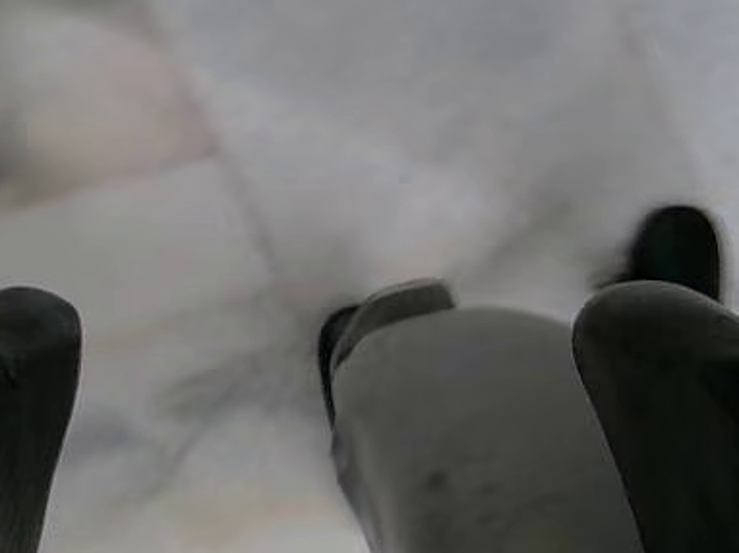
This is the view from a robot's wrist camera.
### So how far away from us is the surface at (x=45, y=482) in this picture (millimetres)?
92 mm.

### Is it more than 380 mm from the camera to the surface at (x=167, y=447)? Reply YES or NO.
YES.

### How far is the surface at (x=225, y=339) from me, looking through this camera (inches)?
23.6 in.

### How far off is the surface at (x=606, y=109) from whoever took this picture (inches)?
24.2 in.

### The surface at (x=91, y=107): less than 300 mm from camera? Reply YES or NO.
NO.

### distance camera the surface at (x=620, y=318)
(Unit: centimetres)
9.9 cm.

